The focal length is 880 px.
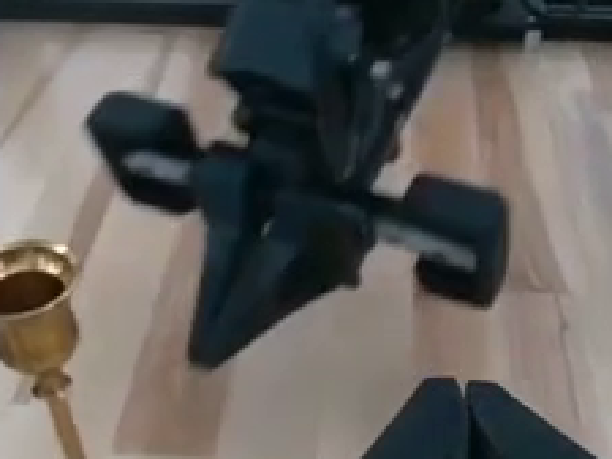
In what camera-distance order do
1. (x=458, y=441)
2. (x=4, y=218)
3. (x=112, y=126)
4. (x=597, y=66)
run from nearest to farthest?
1. (x=458, y=441)
2. (x=112, y=126)
3. (x=4, y=218)
4. (x=597, y=66)

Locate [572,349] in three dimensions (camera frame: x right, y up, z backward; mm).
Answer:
(133, -60, -430)

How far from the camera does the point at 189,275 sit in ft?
1.564

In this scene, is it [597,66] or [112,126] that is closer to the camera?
[112,126]

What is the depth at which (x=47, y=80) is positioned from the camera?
2.081ft

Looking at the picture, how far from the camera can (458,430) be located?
86 millimetres

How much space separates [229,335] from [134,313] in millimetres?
115

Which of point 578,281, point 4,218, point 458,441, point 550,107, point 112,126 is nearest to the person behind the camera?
point 458,441

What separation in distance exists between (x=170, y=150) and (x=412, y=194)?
120 mm

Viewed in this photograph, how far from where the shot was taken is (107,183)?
1.773ft

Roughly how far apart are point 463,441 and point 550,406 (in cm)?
33.9

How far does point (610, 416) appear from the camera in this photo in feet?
1.299

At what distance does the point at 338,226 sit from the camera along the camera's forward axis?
0.361 metres

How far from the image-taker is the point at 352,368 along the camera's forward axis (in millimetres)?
424

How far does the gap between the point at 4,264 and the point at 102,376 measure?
0.183 metres

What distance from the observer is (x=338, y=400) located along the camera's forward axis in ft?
1.337

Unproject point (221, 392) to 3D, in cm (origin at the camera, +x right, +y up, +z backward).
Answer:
(-3.8, -7.6, -41.4)

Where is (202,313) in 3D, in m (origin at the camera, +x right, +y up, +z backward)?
(-0.040, -0.034, -0.353)

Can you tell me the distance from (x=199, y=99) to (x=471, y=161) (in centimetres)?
19.1

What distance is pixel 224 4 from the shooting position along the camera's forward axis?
27.06 inches

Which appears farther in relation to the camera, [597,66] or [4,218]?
[597,66]

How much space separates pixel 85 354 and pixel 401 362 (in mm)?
152

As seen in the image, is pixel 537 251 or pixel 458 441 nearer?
pixel 458 441
